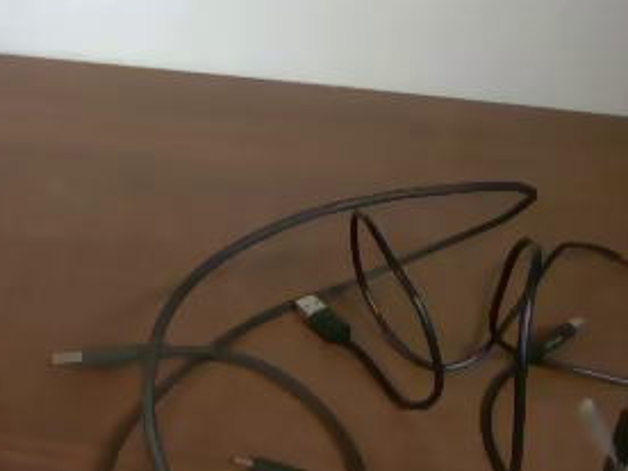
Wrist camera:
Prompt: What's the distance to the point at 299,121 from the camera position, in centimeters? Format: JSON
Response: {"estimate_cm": 55.7}

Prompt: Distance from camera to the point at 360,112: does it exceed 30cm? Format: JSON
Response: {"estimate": true}

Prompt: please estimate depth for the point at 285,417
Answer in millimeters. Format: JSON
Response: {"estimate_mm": 320}

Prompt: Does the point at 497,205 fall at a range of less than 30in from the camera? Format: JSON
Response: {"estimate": true}

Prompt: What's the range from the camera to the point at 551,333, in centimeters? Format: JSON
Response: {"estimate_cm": 38.5}

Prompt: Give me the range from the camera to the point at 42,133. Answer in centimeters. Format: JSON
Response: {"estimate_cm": 50.0}

